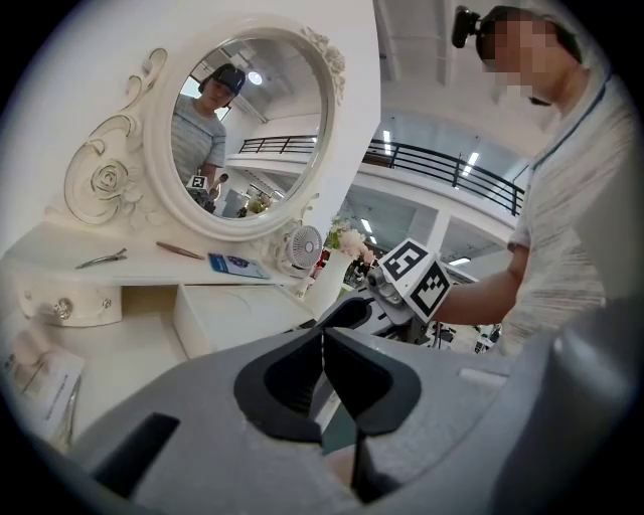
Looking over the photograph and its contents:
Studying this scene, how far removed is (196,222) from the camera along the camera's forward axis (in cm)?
26.4

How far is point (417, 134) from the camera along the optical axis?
3.08 metres

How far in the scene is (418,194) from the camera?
2.33 m

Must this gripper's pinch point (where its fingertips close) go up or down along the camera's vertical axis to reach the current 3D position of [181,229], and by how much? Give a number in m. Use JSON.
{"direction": "up", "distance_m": 0.103}

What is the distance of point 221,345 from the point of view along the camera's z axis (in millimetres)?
147

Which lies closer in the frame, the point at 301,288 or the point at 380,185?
the point at 301,288

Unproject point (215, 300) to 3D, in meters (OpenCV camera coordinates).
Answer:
(-0.178, 0.078, 0.219)

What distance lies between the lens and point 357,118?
593 millimetres

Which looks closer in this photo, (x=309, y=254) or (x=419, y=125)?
(x=309, y=254)

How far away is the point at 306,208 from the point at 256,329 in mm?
462

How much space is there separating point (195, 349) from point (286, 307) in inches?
7.89

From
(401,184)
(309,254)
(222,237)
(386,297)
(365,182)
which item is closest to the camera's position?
(386,297)

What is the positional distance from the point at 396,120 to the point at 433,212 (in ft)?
10.24

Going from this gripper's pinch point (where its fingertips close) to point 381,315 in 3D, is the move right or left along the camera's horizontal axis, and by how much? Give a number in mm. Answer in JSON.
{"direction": "right", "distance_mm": 69}

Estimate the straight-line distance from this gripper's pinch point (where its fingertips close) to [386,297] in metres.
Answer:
0.11

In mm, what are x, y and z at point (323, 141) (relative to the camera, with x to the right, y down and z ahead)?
(4, -425, 501)

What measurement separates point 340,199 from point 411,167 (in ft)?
9.68

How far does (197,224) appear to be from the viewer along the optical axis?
268 mm

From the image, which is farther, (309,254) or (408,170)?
(408,170)

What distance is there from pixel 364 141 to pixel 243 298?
3.374 ft

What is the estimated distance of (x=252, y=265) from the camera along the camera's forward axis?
405 millimetres

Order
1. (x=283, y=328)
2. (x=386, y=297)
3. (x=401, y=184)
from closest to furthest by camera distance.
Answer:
(x=386, y=297)
(x=283, y=328)
(x=401, y=184)

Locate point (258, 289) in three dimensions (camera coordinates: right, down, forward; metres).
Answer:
(-0.151, 0.084, 0.337)

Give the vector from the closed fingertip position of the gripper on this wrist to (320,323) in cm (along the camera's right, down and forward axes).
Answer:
(-1.1, 5.2, 10.7)

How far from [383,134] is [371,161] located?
162.0cm

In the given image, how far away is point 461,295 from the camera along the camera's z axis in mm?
187

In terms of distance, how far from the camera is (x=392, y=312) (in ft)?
0.57
